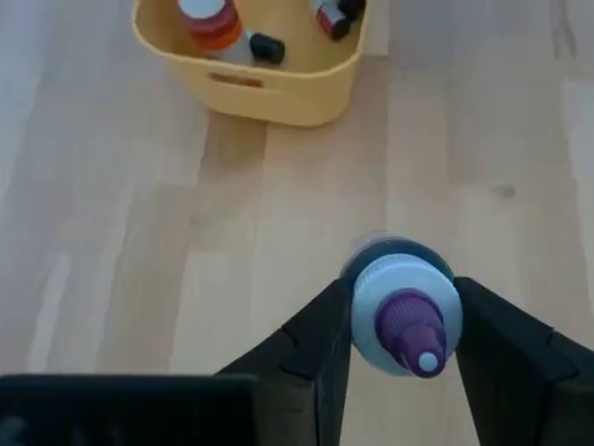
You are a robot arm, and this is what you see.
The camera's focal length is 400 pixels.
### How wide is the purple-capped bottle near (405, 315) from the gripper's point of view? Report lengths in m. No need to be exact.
Just about 0.02 m.

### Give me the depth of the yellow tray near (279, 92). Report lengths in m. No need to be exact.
Depth: 0.26 m.

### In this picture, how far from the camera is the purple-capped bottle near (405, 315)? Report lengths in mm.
I'd say 85 mm.

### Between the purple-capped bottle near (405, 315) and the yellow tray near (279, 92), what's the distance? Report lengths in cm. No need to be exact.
They're about 21 cm apart.

